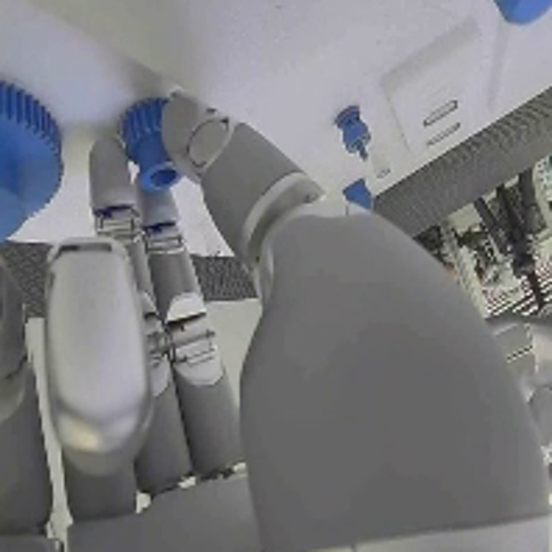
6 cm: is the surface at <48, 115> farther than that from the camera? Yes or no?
Yes.
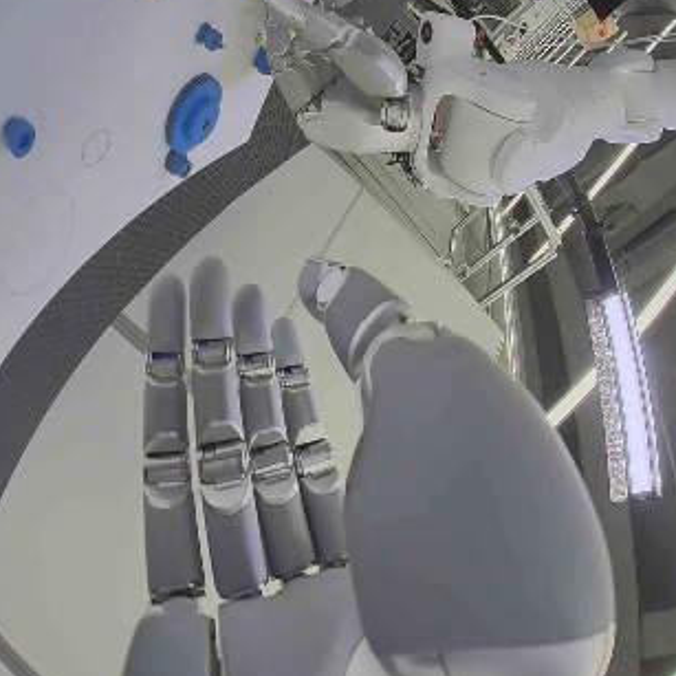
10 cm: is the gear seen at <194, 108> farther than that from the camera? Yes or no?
Yes.
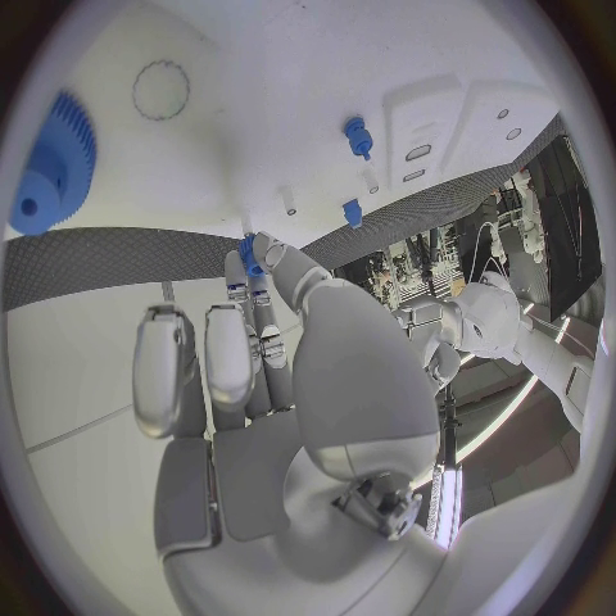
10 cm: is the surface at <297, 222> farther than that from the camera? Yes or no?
Yes.
